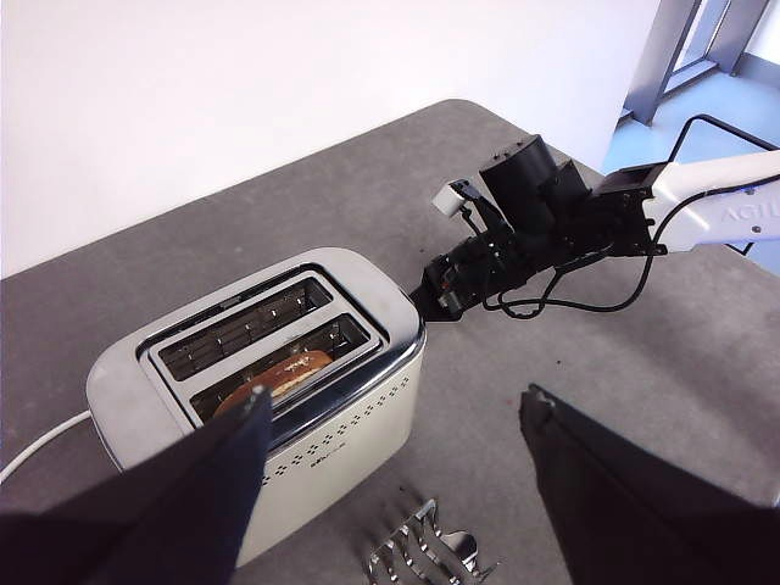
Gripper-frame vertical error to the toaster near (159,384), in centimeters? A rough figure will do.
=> 14 cm down.
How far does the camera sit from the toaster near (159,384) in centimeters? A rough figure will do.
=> ~41 cm.
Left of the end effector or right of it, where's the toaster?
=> Left.
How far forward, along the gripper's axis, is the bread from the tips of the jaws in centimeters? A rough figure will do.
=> ~26 cm.
